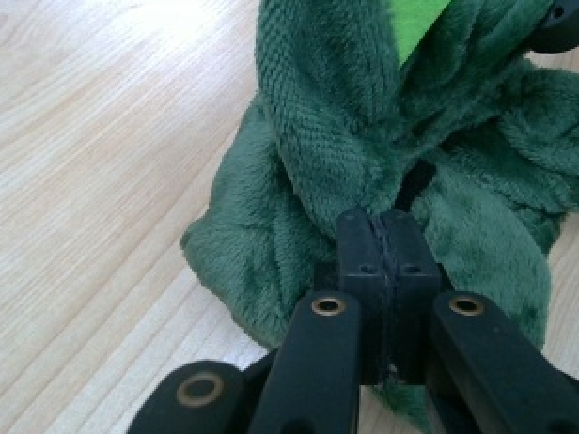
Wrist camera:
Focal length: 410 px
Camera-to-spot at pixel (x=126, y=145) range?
It's roughly 19.0 cm from the lens.
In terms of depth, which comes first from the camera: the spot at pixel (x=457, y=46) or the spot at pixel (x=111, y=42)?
Closer: the spot at pixel (x=457, y=46)
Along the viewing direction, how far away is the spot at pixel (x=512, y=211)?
Maybe 13.2 cm.
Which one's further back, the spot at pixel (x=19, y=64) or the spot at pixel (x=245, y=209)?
Farther: the spot at pixel (x=19, y=64)
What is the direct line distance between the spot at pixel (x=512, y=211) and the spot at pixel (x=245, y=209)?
It comes to 8.9 cm.
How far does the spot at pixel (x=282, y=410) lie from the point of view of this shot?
Close to 5.0 cm.
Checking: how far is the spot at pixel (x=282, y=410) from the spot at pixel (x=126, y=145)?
Approximately 16.7 cm.
